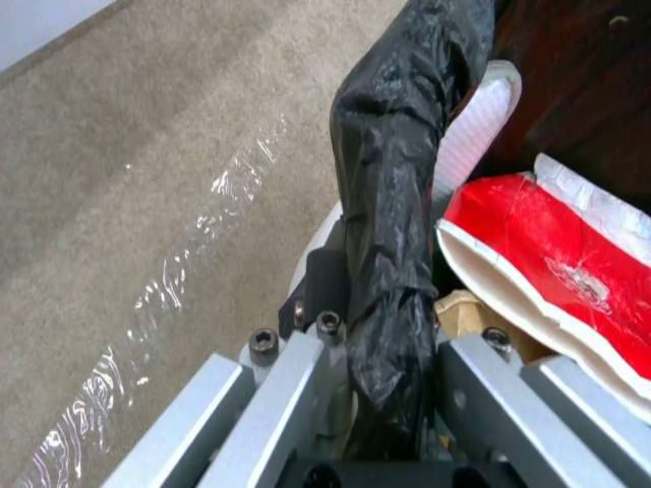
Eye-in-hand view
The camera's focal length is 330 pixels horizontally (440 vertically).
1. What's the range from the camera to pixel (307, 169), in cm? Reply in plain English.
Relative to the camera, pixel (307, 169) sits at a depth of 47.1 centimetres.
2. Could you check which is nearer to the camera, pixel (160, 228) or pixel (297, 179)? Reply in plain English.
Between pixel (160, 228) and pixel (297, 179), the lens is nearest to pixel (160, 228).
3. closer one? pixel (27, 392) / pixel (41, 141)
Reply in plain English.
Between pixel (27, 392) and pixel (41, 141), the one that comes first in depth is pixel (27, 392).
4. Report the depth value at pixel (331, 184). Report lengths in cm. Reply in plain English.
Looking through the camera, pixel (331, 184) is about 47.5 centimetres away.
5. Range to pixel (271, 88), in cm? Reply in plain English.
The distance from the camera to pixel (271, 88) comes out to 49.4 centimetres.
